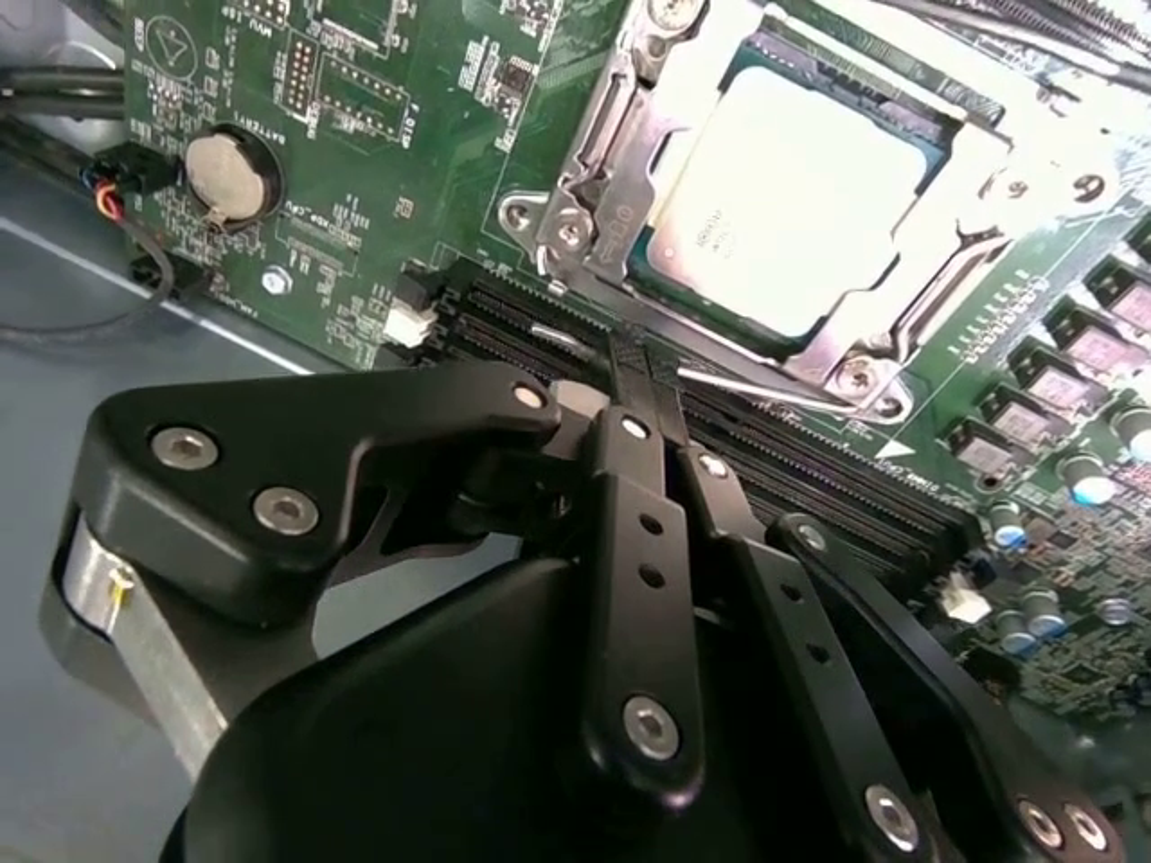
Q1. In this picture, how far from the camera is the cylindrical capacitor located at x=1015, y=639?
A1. 18.2 cm

